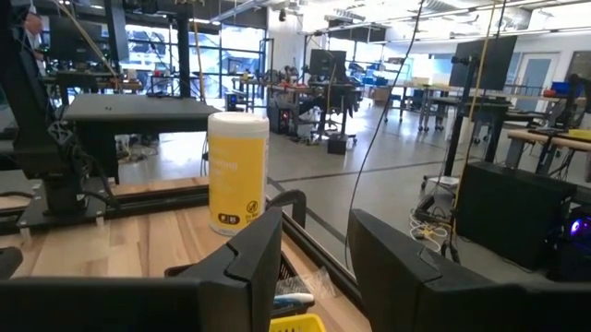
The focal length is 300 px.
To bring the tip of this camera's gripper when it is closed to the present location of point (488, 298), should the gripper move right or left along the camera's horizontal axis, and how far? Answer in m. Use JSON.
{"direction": "right", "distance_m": 0.017}

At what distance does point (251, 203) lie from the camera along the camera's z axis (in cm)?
53.7

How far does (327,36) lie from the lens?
5.288 m

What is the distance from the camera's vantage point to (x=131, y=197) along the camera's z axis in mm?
624

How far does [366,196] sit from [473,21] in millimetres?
4117

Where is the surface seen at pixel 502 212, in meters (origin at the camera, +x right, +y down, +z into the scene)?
(1.417, 0.305, 2.011)

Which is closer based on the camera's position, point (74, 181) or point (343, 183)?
point (74, 181)

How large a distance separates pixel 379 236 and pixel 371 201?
9.451ft

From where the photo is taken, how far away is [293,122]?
4845 mm

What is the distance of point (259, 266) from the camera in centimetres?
6.7

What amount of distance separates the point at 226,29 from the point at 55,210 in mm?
5057

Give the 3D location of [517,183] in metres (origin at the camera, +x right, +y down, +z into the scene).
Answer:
(1.464, 0.101, 1.939)

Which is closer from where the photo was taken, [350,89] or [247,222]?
[247,222]

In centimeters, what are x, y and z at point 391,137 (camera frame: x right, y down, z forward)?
(168.1, -51.4, 517.2)

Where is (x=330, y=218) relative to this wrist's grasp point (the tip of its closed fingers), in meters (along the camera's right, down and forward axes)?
(0.287, 0.396, 2.346)

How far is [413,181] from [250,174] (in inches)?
129.81

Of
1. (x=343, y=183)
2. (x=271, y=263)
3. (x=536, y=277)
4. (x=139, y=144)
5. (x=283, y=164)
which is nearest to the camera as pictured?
(x=271, y=263)

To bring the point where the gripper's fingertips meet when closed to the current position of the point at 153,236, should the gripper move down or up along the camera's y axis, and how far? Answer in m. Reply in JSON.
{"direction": "down", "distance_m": 0.103}

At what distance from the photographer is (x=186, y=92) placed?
1357 mm

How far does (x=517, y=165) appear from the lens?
225.9cm

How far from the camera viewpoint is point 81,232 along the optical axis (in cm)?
52.0

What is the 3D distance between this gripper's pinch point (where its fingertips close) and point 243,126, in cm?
40.4

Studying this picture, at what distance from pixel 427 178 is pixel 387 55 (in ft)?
9.617

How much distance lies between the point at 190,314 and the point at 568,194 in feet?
8.140

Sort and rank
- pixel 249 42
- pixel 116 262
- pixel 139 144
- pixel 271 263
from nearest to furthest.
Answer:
pixel 271 263 < pixel 116 262 < pixel 139 144 < pixel 249 42

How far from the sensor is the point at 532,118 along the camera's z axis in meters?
2.571

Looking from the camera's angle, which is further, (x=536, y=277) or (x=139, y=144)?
(x=139, y=144)
